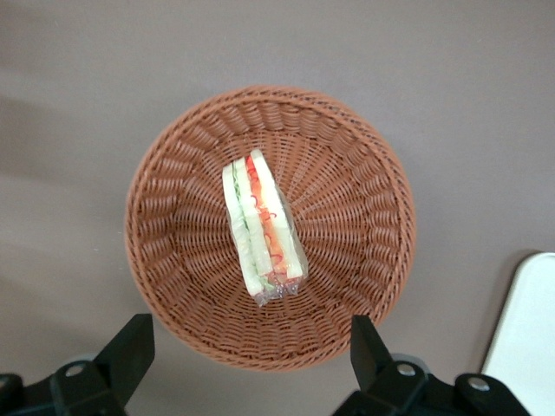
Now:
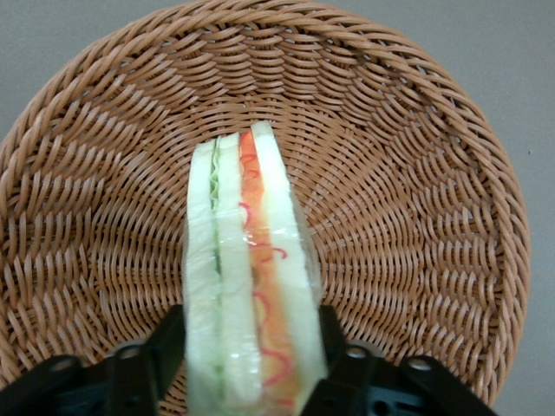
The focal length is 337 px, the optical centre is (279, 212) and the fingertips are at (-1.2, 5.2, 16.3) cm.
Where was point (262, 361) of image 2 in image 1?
[271, 258]
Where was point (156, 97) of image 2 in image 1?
[197, 146]
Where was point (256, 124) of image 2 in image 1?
[252, 151]
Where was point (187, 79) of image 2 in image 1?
[211, 134]
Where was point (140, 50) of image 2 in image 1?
[188, 128]
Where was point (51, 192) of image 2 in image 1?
[154, 207]
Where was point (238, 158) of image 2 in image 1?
[246, 171]
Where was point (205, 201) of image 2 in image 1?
[234, 197]
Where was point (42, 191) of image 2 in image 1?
[150, 208]
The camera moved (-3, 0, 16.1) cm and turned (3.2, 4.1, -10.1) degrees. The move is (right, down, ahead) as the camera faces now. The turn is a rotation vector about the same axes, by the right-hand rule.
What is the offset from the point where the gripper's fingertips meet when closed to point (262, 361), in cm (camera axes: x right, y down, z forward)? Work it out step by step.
Same point in image 1: (271, 258)
Lens distortion: small
Without the rotation = (271, 258) rotated by (-3.2, -4.1, 10.1) degrees = (237, 273)
Parallax in y = 273 - 361 = -88 px
Pixels from centre = 273 - 212 = 61 px
Depth = (focal length * move down - pixels from centre * move ahead) / parallax = (337 * 0 - 61 * 16.1) / (-88) = (0 - 982.1) / (-88) = -982.1 / (-88) = 11.2 cm
Right of the camera = (x - centre x) * depth / focal length = (262 - 279) * 11.2 / 337 = -0.6 cm
Down from the camera = (y - centre y) * depth / focal length = (361 - 212) * 11.2 / 337 = 5.0 cm
From the fingertips = (right, down, depth) - fingertips = (-0.6, 5.0, 11.2) - (-1.2, 5.2, 16.3) = (0.6, -0.2, -5.1) cm
Would closing now pinch that exact spot? no
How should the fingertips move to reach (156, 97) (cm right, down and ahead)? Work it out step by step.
Same point in image 1: (197, 146)
Lens distortion: small
Without the rotation = (197, 146) rotated by (-3.2, -4.1, 10.1) degrees = (184, 149)
Parallax in y = 149 - 97 = 52 px
Pixels from centre = 149 - 212 = -63 px
Depth = (focal length * move down - pixels from centre * move ahead) / parallax = (337 * 0 - (-63) * 16.1) / 52 = (0 - (-1014.3)) / 52 = 1014.3 / 52 = 19.5 cm
Right of the camera = (x - centre x) * depth / focal length = (156 - 279) * 19.5 / 337 = -7.1 cm
Down from the camera = (y - centre y) * depth / focal length = (97 - 212) * 19.5 / 337 = -6.7 cm
From the fingertips = (right, down, depth) - fingertips = (-7.1, -6.7, 19.5) - (-1.2, 5.2, 16.3) = (-5.9, -11.9, 3.2) cm
Would closing now pinch that exact spot? no
